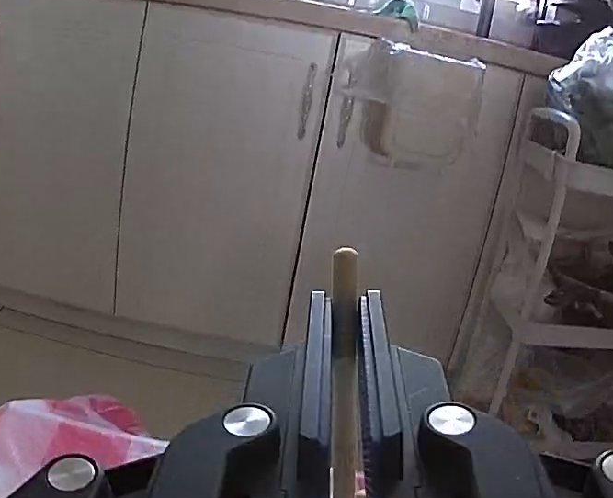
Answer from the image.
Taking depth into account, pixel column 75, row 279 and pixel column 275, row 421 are 47 inches apart.
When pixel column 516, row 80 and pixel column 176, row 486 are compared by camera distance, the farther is pixel column 516, row 80.
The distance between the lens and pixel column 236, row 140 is 41 inches.
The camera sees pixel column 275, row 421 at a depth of 3 inches.
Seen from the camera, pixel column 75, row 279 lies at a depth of 46 inches.
